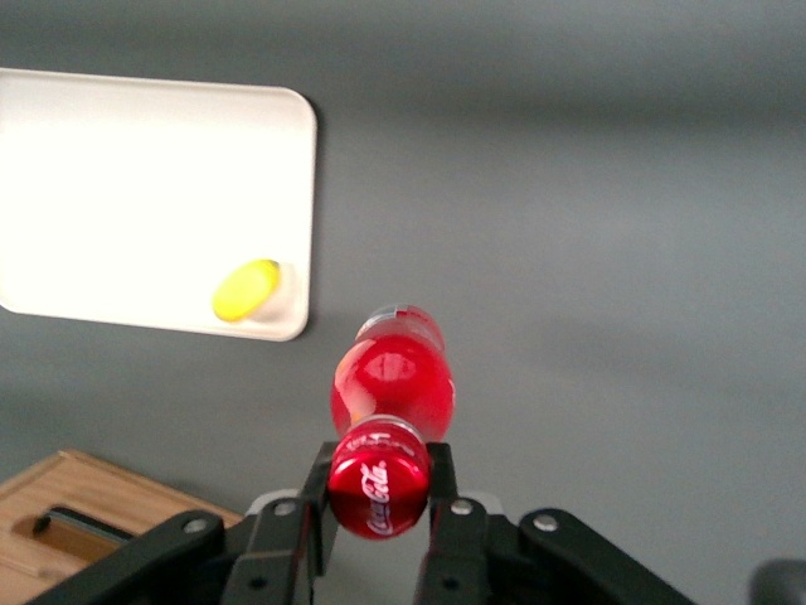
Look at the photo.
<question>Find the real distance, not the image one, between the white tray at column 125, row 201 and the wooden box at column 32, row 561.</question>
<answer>354 millimetres</answer>
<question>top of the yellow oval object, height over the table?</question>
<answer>44 millimetres</answer>
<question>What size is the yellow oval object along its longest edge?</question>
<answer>80 millimetres</answer>
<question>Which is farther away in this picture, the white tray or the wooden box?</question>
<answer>The white tray</answer>
